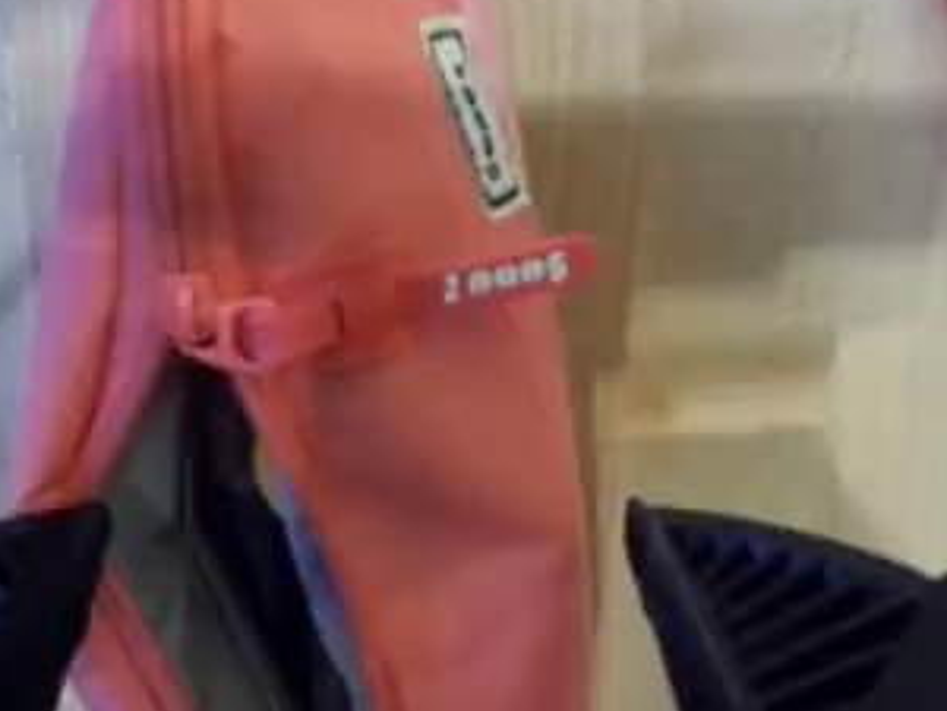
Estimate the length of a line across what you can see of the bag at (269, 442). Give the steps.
Physical span ≈ 10.2 cm
Edges: (17, 442), (569, 442)
Span in pixels = 569 - 17 = 552 px
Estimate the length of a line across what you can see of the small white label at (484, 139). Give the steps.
Physical span ≈ 3.7 cm
Edges: (438, 20), (511, 209)
Span in pixels = √((511 - 438)² + (209 - 20)²) = 203 px
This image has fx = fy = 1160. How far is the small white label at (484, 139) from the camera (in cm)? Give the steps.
Depth = focal length · physical span / span in pixels = 1160 · 3.7 / 203 = 21.1 cm
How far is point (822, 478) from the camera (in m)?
0.267
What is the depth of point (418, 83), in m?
0.194
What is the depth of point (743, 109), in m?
0.245
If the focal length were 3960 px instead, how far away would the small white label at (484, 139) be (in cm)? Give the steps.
Depth = focal length · physical span / span in pixels = 3960 · 3.7 / 203 = 72.2 cm
